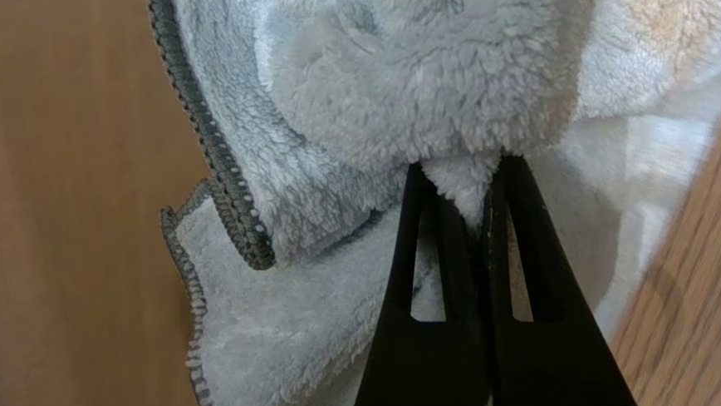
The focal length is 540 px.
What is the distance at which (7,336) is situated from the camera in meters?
0.272

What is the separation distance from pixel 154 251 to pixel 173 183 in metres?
0.035

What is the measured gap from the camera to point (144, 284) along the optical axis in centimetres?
24.5

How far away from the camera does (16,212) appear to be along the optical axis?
240mm

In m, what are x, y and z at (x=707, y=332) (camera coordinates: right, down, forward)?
(0.145, 0.055, 0.213)

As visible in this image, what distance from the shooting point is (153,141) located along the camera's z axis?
0.704 feet

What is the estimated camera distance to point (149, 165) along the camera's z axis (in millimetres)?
220

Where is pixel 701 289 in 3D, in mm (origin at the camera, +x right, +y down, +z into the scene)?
(138, 36, 205)

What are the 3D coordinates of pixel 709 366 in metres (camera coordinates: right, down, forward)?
(0.151, 0.071, 0.220)

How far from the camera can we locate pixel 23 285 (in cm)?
25.7

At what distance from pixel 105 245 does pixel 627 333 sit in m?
0.225

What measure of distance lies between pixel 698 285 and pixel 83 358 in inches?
10.93

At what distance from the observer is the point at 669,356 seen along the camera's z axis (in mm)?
221

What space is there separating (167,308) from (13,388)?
0.104m

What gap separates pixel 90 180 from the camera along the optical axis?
0.227 metres

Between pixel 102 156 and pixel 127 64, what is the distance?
0.041 meters

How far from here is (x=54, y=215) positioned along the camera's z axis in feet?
0.778
